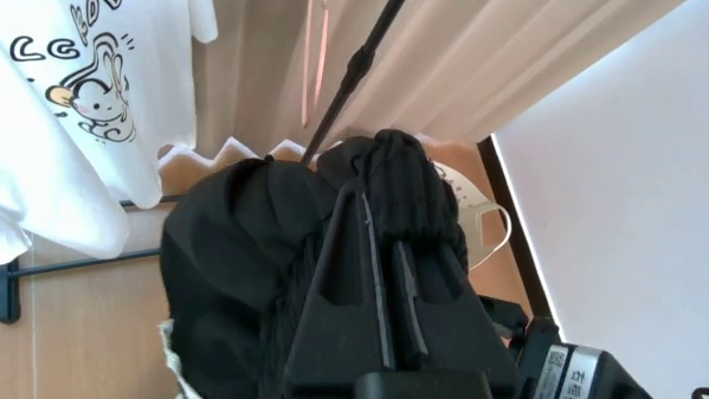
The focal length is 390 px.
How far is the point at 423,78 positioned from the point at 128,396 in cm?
119.1

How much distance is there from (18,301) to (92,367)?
0.868ft

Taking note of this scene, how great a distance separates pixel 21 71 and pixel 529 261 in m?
1.61

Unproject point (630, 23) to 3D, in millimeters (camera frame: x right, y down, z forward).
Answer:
(749, -480, 1064)

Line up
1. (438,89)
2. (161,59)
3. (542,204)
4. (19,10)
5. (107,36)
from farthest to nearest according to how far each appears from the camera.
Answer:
(542,204) → (438,89) → (161,59) → (107,36) → (19,10)

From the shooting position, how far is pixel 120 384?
1008 mm

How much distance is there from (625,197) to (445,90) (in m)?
0.64

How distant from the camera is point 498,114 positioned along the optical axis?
150.3cm

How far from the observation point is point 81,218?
606 mm

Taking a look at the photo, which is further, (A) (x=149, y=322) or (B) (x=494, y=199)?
(B) (x=494, y=199)

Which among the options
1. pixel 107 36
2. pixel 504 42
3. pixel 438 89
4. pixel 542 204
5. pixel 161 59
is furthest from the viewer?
pixel 542 204

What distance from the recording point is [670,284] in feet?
3.58

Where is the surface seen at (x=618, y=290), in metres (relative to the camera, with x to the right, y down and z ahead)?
(0.836, 0.289, 1.226)

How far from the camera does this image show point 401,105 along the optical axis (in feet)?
4.16

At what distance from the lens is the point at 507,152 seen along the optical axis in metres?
1.62

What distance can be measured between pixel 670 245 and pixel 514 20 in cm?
76.1

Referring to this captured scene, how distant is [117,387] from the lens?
3.293ft

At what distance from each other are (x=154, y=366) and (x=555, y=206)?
1.41 meters

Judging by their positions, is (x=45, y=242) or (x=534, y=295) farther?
(x=534, y=295)

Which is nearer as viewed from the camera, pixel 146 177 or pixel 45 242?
pixel 146 177

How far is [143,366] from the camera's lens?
1044 millimetres

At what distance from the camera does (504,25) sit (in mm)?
962

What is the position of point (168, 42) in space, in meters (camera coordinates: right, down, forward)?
(-0.307, -0.260, 0.636)
